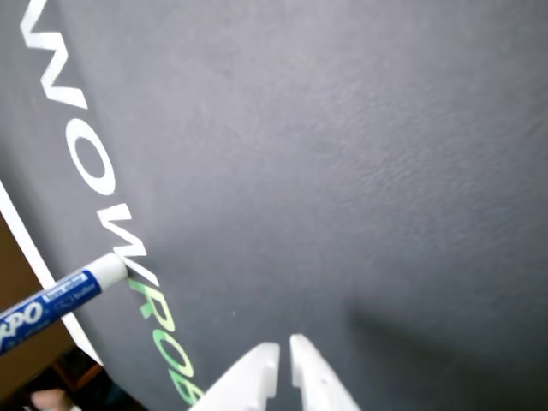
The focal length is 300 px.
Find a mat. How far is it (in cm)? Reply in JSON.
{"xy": [342, 153], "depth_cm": 7.2}
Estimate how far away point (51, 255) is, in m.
0.270
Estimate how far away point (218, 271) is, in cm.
12.4
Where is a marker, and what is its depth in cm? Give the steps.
Position in the image: (59, 301)
Edge pixels: (49, 289), (65, 314)
Apparent size = √((65 - 49)² + (314 - 289)²) = 30 px
Physical size ≈ 1.6 cm
Distance from the camera = focal length · physical size / apparent size = 300 · 1.6 / 30 = 16.0 cm
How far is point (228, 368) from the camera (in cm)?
15.9
